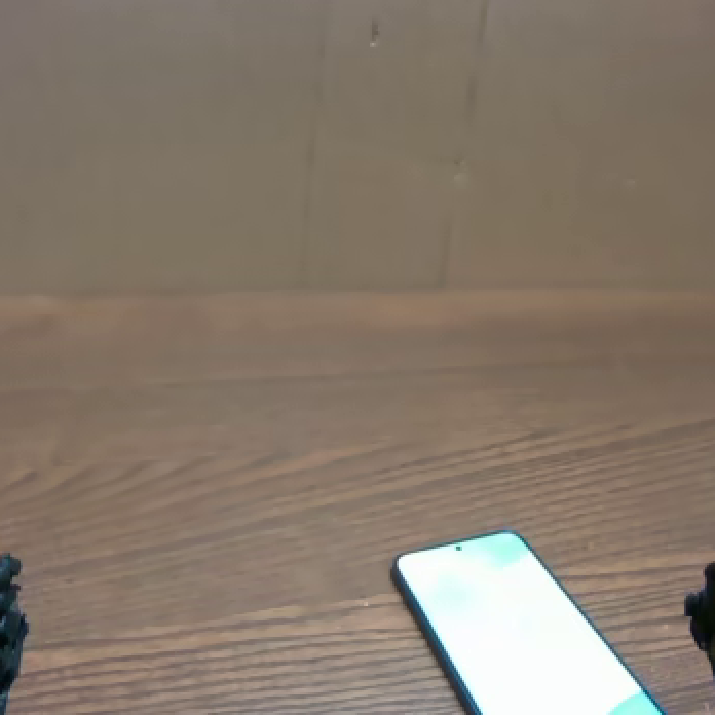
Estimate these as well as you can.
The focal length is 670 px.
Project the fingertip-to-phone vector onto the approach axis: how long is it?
12.8 cm
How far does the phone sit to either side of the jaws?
right 8.5 cm
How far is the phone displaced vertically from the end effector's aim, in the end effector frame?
down 17.4 cm
